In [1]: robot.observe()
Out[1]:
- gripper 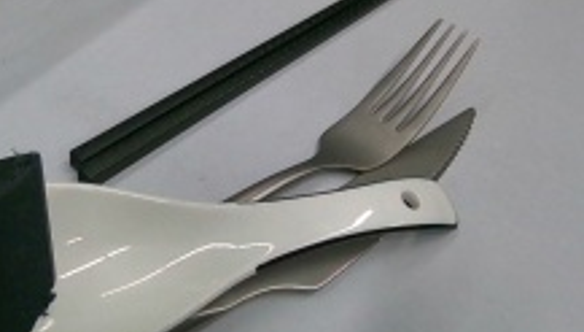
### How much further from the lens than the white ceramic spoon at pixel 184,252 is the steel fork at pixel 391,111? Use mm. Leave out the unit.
63

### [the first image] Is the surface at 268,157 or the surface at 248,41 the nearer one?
surface at 268,157

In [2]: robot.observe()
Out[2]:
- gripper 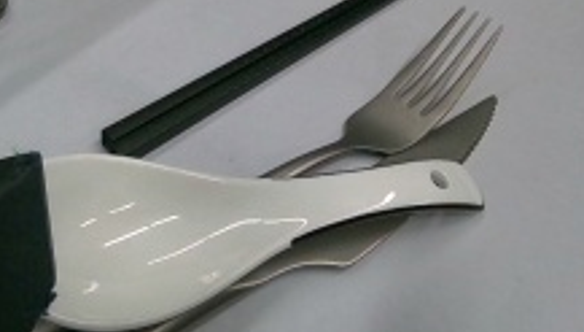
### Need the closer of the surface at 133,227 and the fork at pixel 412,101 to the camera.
surface at 133,227

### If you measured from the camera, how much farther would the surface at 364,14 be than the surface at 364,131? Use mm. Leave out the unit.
45

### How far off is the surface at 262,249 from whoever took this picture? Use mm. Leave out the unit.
142

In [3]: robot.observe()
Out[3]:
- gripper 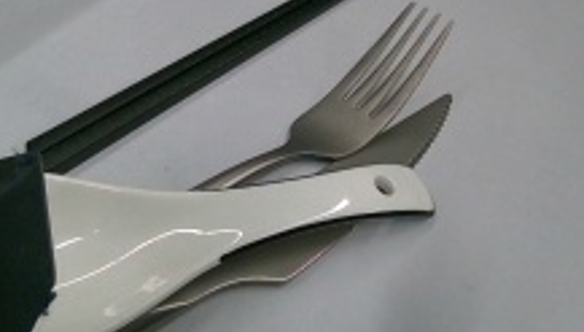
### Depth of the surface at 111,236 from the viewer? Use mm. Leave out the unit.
131

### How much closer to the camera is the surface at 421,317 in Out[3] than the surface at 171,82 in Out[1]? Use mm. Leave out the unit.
49

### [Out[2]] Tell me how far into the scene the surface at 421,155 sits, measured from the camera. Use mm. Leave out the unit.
186

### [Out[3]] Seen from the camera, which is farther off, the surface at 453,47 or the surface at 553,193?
surface at 453,47

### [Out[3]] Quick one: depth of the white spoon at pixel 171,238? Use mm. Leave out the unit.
134

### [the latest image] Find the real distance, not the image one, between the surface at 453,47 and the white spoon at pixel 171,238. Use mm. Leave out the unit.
142

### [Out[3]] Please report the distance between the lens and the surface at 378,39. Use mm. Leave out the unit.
219

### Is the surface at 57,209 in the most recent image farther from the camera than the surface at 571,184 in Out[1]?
No.

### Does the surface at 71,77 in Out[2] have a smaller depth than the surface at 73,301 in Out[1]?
No.

